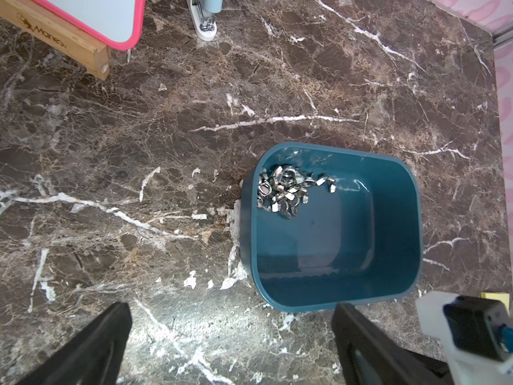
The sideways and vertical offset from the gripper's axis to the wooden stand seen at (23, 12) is 6.4 in to the left and 5.1 in up.
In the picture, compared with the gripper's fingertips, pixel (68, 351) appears lower.
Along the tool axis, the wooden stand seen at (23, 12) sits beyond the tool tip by 5.9 in.
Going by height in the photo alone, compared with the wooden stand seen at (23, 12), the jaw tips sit lower.
